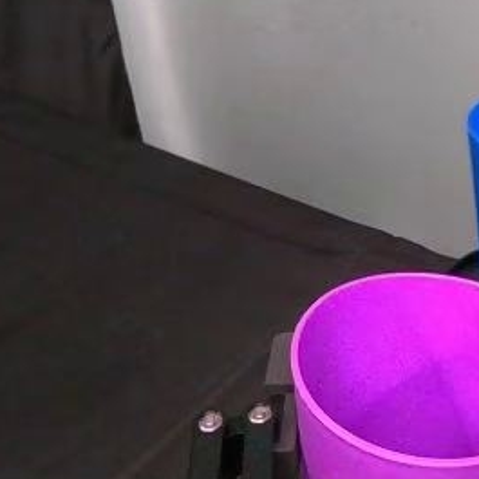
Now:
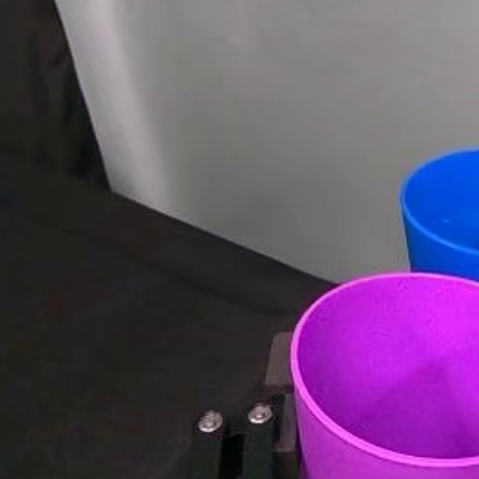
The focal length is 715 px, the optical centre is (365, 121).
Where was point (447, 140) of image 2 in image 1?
hidden
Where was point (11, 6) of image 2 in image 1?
out of view
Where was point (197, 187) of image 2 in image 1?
[230, 169]
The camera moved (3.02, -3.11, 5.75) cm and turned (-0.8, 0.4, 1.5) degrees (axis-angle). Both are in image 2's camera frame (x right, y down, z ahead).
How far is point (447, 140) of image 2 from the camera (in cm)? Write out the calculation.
Match in image 1: hidden, so can't triangulate
Depth by eye ≈ 72.6 cm
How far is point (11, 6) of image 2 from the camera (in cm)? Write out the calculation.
Match in image 1: out of view, so can't triangulate
Depth by eye ≈ 83.6 cm
